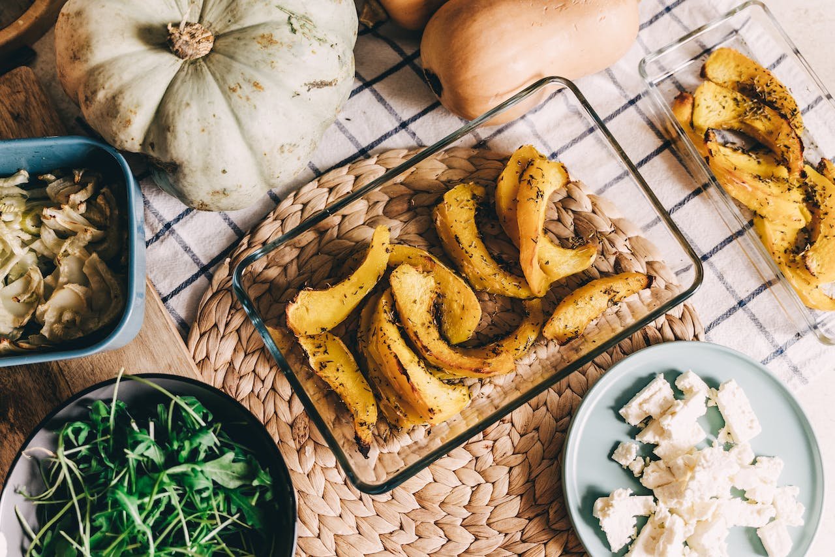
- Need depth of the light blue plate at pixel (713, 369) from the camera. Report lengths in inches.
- Roughly 30.6 in
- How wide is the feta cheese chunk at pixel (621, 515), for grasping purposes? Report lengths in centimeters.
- Roughly 3.8 cm
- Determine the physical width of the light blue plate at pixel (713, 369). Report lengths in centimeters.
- Roughly 20.3 cm
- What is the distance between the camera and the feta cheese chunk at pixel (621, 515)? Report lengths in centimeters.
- Roughly 74.3 cm
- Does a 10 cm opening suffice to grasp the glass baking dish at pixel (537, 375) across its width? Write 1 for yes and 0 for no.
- 0
